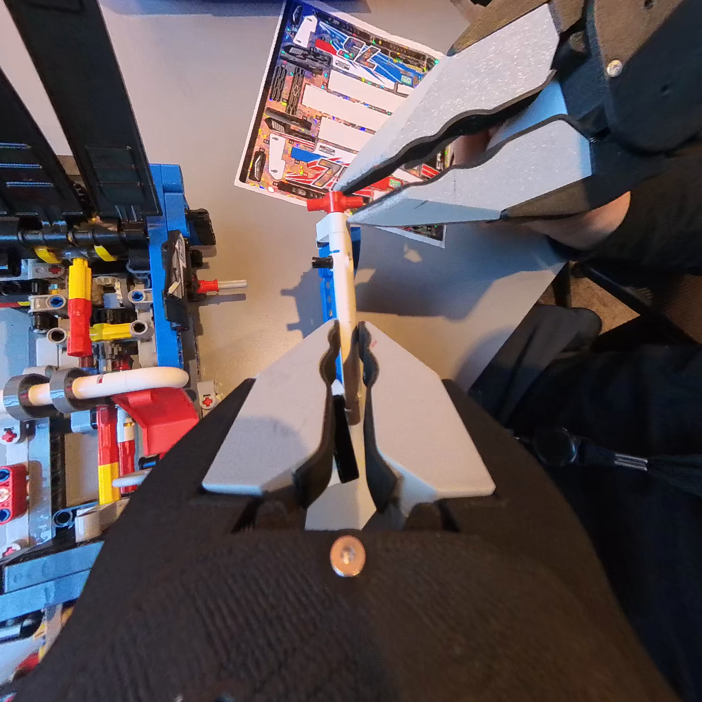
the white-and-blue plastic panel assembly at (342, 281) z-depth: 12.9 centimetres
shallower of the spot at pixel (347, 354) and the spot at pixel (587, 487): the spot at pixel (347, 354)
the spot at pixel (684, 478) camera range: 16.9 centimetres
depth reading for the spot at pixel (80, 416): 14.3 centimetres
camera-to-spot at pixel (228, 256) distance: 19.0 centimetres
